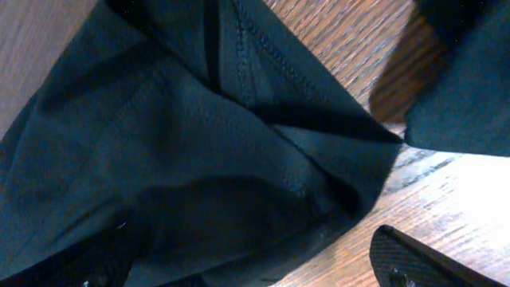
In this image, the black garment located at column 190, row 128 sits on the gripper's left.
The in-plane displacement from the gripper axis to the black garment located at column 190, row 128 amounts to 27 millimeters left and 30 millimeters up.
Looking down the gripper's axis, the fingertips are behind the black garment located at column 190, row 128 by 33 millimeters.
